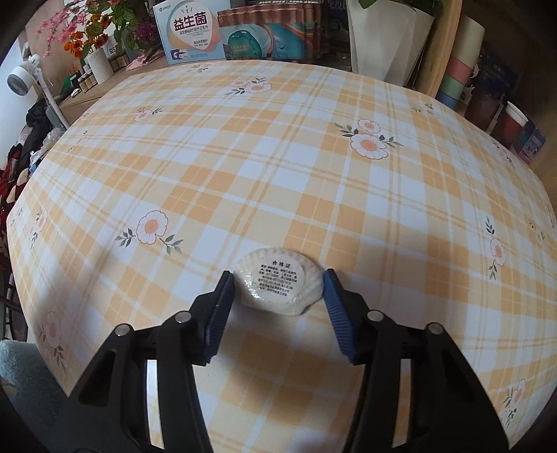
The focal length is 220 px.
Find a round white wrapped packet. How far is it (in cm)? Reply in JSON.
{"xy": [278, 284], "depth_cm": 11.6}
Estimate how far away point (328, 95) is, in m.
0.242
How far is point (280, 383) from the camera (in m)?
0.097
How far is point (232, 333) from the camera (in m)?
0.112
